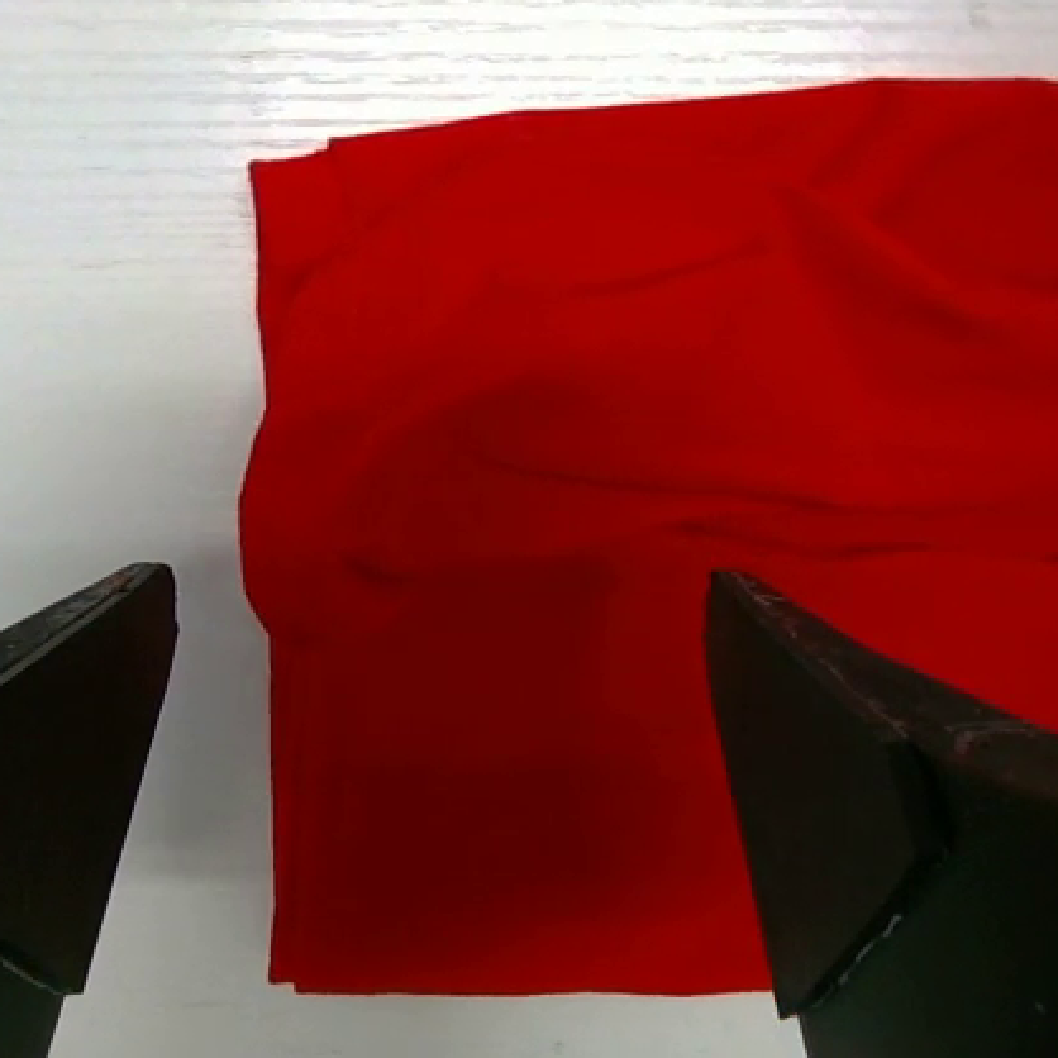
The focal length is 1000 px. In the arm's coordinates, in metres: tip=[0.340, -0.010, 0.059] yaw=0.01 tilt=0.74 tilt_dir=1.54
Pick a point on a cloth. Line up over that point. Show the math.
Cloth: at (925, 355)
Spot straight below the gripper: (434, 564)
Error right in the picture ~ 0.085 m
Error up in the picture ~ 0.035 m
Picture right, in the arm's axes = (cos(yaw), sin(yaw)) = (cos(0.01), sin(0.01)) = (1.000, 0.010)
Picture up, in the arm's axes = (-sin(yaw), cos(yaw)) = (-0.010, 1.000)
Move = error right * picture right + error up * picture up = 0.085 * (1.000, 0.010) + 0.035 * (-0.010, 1.000) = (0.085, 0.036) m
New position = tip + move = (0.340, -0.010) + (0.085, 0.036) = (0.425, 0.026) m
Distance to move = sqrt(0.085**2 + 0.036**2) = 0.092 m
Lined up before the move (within 0.02 m)? 0.092 >= 0.02, so no
